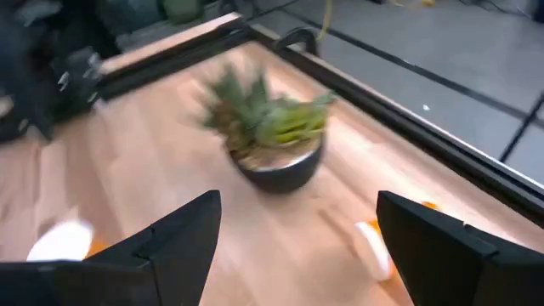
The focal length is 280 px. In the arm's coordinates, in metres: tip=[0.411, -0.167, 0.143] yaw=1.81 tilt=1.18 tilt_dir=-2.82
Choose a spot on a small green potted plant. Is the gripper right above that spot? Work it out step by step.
Small green potted plant: at (272, 135)
Going straight down, the gripper lands: below the image
Gap right in the image ≈ -0.030 m
Gap up in the image ≈ 0.126 m
Image right, in the arm's axes = (cos(yaw), sin(yaw)) = (cos(1.81), sin(1.81)) = (-0.237, 0.972)
Image up, in the arm's axes = (-sin(yaw), cos(yaw)) = (-0.972, -0.237)
Move = gap right * image right + gap up * image up = -0.030 * (-0.237, 0.972) + 0.126 * (-0.972, -0.237) = (-0.115, -0.059) m
New position = tip + move = (0.411, -0.167) + (-0.115, -0.059) = (0.296, -0.226) m
Length of the move = sqrt((-0.115)^2 + (-0.059)^2) = 0.129 m
Lined up (within 0.02 m)? 0.129 >= 0.02, so no
